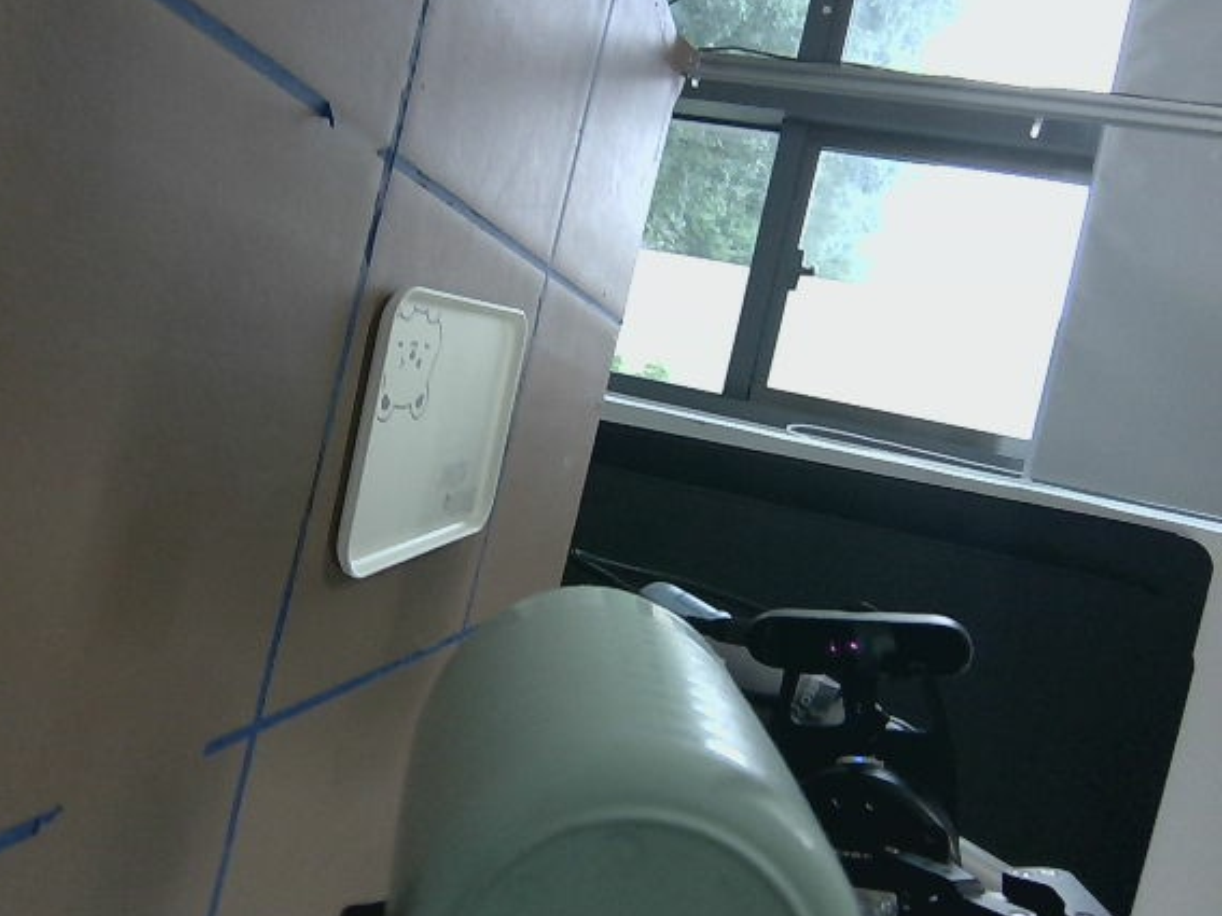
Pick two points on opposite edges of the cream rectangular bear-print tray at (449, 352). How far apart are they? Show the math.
True size ~ 22.1 cm
Edges: (407, 558), (459, 298)
Apparent size = sqrt((459 - 407)**2 + (558 - 298)**2) = 265 px
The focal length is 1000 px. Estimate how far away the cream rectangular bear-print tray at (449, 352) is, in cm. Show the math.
Depth = focal length * true size / apparent size = 1000 * 22.1 / 265 = 83.4 cm
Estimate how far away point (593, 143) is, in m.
1.114
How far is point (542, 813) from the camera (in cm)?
12.5
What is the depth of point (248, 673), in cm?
64.3
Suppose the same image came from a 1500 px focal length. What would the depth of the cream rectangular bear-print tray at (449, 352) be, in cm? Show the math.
Depth = focal length * true size / apparent size = 1500 * 22.1 / 265 = 125.1 cm
